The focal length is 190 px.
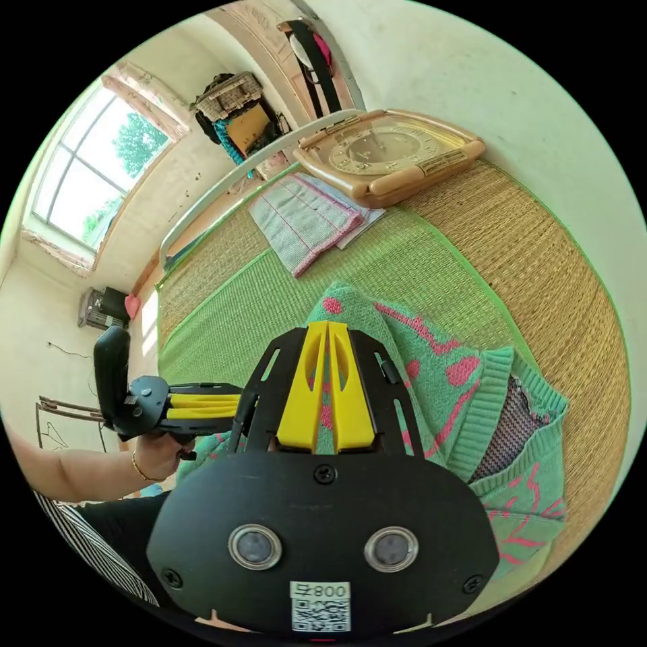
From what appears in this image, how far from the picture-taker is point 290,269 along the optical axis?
0.37 m

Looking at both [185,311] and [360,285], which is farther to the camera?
[185,311]

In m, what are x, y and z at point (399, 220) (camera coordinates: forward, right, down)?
(0.317, 0.141, -0.210)

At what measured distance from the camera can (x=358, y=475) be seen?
4.4cm

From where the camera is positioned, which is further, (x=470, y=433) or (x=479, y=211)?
(x=479, y=211)

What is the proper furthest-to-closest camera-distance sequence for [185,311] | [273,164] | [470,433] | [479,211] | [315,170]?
[273,164]
[185,311]
[315,170]
[479,211]
[470,433]

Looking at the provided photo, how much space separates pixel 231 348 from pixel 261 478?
388 millimetres

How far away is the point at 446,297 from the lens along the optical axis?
0.25 m

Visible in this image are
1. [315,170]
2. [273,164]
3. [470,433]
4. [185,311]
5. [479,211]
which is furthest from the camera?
[273,164]

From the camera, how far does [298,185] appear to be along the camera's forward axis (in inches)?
17.28

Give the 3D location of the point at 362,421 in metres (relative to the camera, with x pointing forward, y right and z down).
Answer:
(0.066, 0.014, 0.035)

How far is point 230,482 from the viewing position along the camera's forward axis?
0.130 feet

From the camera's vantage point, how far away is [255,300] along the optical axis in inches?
15.30

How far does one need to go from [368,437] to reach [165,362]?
661 millimetres

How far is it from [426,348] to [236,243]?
21.34 inches

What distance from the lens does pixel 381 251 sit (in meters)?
0.31

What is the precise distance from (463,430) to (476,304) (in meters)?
0.18

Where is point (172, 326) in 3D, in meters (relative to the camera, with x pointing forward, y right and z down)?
(0.495, -0.499, -0.006)

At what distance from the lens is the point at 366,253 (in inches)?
12.73

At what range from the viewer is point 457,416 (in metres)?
0.19

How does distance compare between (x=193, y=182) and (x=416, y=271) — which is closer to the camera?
(x=416, y=271)

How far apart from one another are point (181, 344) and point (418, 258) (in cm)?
61.9

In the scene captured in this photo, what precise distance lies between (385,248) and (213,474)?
35.5 centimetres
